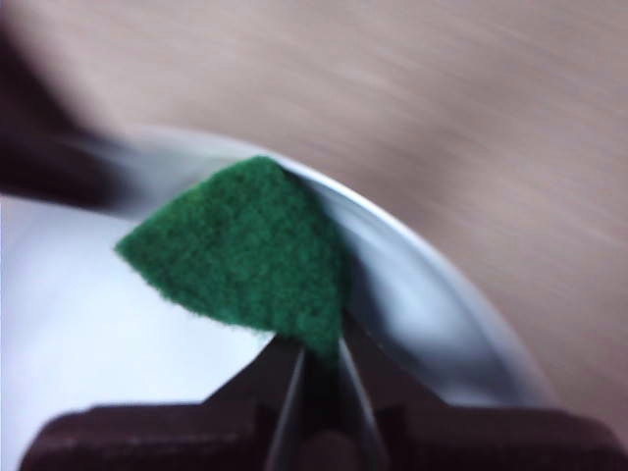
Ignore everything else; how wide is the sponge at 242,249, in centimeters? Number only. 5.6
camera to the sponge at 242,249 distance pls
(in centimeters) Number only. 11.8
